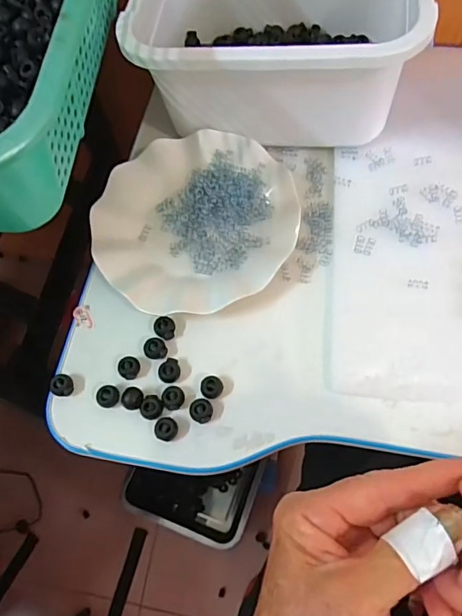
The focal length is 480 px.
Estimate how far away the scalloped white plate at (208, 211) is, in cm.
43.0
